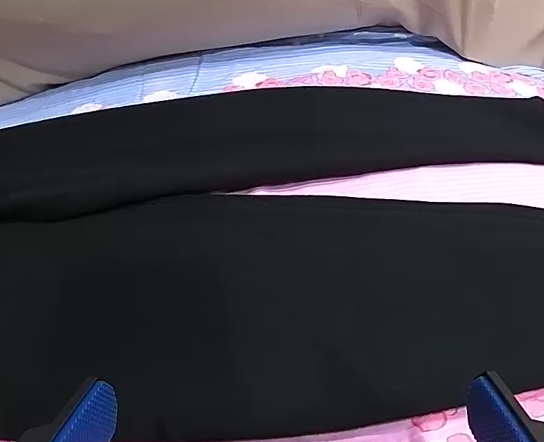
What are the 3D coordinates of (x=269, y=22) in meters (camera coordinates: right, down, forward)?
(-0.005, -0.205, 0.419)

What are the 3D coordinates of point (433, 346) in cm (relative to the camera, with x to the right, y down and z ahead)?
(8.3, 6.3, 20.7)

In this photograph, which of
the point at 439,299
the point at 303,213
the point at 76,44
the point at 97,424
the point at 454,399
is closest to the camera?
the point at 97,424

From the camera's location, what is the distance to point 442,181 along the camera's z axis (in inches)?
12.23

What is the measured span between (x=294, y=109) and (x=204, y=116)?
0.230 ft

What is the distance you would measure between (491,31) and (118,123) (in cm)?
43.5

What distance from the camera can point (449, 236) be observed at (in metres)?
0.253

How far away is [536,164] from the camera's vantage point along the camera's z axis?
33.5 cm

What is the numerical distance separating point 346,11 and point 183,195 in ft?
0.966

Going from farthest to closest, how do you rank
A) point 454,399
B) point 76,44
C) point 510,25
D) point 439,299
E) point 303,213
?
1. point 510,25
2. point 76,44
3. point 303,213
4. point 439,299
5. point 454,399

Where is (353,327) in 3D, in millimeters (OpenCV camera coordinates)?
(42, 55, 217)

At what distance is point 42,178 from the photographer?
278mm

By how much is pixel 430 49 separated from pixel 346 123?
0.873 ft

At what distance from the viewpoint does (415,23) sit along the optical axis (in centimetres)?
47.1

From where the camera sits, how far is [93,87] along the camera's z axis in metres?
0.439

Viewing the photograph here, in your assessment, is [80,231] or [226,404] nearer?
[226,404]

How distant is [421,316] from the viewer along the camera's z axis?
219mm

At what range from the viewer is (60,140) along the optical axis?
1.036 feet

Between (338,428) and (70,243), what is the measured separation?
0.193 meters

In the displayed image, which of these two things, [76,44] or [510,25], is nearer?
[76,44]

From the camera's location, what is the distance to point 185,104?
341 mm

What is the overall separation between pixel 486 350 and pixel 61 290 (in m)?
0.241
